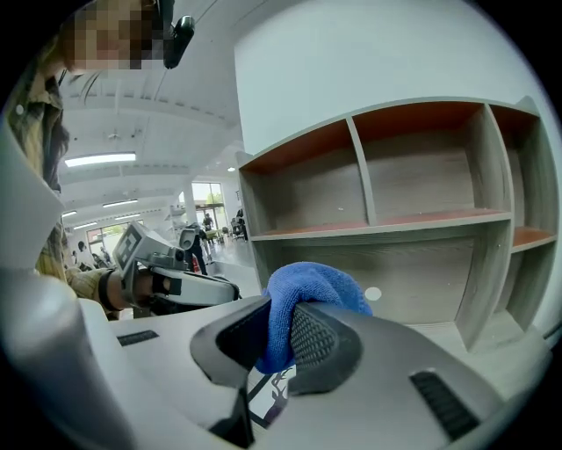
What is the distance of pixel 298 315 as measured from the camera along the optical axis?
0.083 m

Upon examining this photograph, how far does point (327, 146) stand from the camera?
0.982 feet

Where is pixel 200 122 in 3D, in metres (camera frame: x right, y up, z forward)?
(-1.154, 1.500, 1.440)

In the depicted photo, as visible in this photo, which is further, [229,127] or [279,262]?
[229,127]

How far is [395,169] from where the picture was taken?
0.248 meters

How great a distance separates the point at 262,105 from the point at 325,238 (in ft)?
1.839

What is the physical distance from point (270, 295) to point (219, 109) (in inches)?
95.00

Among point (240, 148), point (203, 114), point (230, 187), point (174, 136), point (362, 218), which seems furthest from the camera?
point (230, 187)

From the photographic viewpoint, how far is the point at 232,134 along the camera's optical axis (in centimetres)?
195.7

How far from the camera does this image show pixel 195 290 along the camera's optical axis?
118 millimetres

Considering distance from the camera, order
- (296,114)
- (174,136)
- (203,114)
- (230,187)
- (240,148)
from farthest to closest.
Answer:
(230,187)
(240,148)
(174,136)
(203,114)
(296,114)

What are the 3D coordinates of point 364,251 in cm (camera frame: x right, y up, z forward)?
(23.2, -6.8, 32.9)

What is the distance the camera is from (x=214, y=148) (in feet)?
7.408

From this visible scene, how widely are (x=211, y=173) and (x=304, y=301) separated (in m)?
4.119

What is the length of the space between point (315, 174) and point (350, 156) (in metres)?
0.111

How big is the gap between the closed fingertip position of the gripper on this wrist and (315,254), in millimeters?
333

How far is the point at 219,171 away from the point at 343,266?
12.979ft

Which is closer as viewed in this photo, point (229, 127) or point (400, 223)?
point (400, 223)

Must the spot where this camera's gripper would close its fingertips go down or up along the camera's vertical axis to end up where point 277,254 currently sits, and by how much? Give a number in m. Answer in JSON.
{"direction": "down", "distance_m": 0.046}

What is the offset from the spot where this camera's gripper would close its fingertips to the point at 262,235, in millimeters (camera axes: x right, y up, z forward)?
(-44, 30, 261)

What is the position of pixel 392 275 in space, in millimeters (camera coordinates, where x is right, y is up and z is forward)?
(308, -134, 293)

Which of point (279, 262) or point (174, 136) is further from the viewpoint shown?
point (174, 136)

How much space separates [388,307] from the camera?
0.992ft

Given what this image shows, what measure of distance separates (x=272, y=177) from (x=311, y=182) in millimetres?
146

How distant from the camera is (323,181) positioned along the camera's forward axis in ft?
1.186

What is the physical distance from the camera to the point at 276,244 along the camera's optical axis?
472mm

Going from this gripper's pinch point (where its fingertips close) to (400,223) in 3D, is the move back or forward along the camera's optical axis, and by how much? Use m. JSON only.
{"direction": "forward", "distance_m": 0.071}
